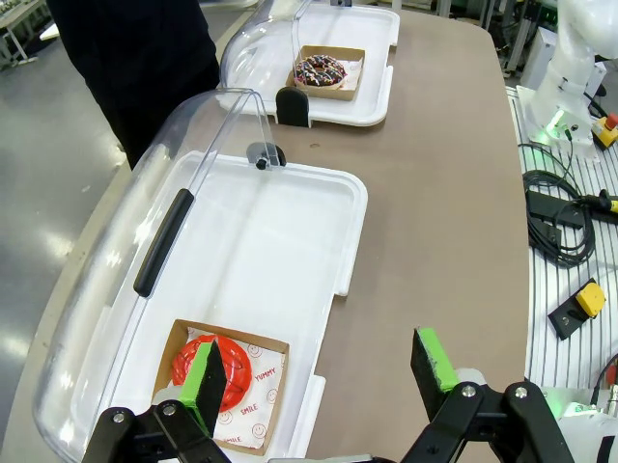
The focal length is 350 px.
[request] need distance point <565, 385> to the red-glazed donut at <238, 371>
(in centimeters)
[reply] 56.3
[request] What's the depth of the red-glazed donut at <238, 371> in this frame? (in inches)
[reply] 13.9
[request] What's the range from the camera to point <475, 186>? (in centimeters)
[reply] 50.2
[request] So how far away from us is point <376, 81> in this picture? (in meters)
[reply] 0.616
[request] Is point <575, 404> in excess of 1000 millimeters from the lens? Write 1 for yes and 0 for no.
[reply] 0
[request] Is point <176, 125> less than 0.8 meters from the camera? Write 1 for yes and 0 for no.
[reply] 1
